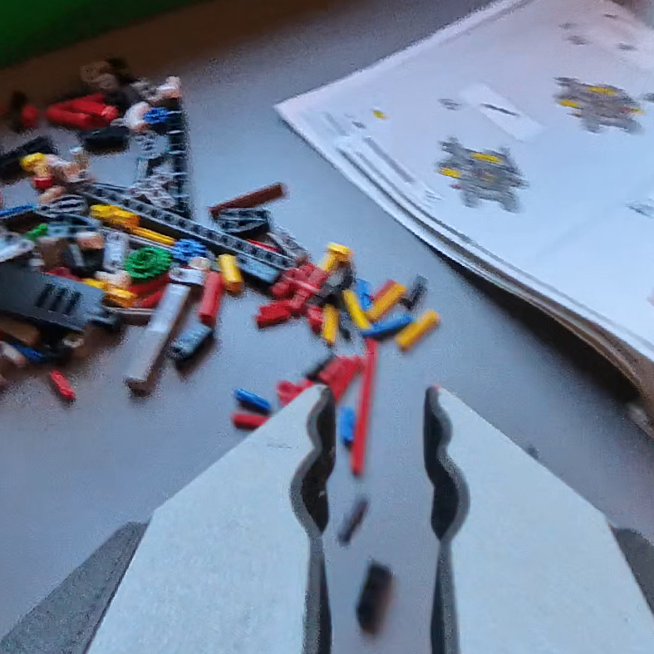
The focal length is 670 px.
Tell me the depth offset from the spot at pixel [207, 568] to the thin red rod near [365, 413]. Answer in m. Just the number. 0.183
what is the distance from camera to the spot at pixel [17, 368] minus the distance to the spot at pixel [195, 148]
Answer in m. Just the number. -0.083
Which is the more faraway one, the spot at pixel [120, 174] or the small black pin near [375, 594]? spot at pixel [120, 174]
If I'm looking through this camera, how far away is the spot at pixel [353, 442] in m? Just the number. 0.262
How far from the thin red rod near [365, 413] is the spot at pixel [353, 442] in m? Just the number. 0.013
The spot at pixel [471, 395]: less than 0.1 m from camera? No
